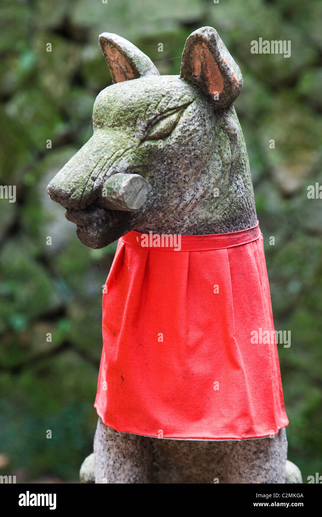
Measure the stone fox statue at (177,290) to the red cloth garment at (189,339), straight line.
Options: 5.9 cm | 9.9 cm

5.9 cm

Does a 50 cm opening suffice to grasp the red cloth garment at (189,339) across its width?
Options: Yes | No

Yes

